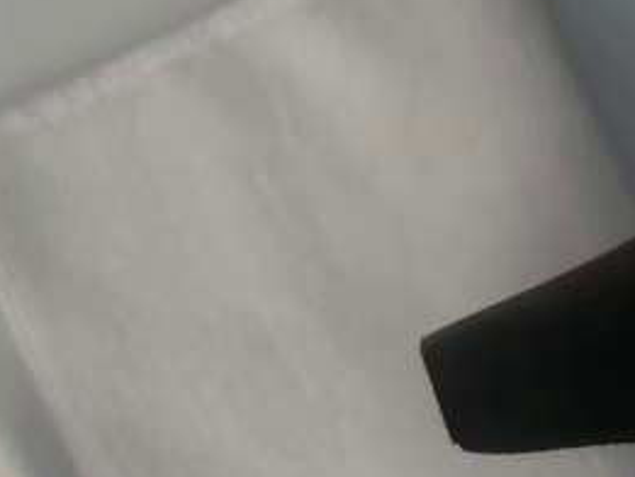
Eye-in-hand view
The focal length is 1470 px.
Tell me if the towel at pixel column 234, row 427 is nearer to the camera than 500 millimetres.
yes

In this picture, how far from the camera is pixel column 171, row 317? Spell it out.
two hundred ninety-eight millimetres

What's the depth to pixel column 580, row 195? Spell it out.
three hundred ten millimetres

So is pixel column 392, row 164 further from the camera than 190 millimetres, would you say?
yes

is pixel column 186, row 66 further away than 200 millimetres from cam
yes

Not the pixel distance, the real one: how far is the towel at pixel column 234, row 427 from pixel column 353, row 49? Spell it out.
eighty-two millimetres

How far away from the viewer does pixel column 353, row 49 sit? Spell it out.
three hundred eleven millimetres

